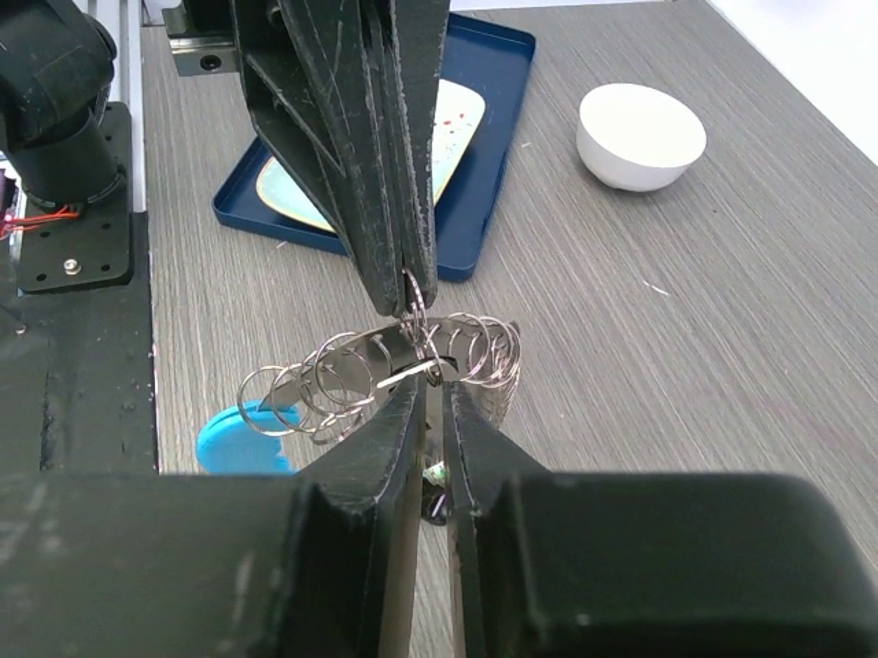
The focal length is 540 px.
Measured from the camera, the farther of the blue tray at (489,55) and the white bowl at (641,137) is the blue tray.
The white bowl at (641,137) has a width of 11.0 centimeters.
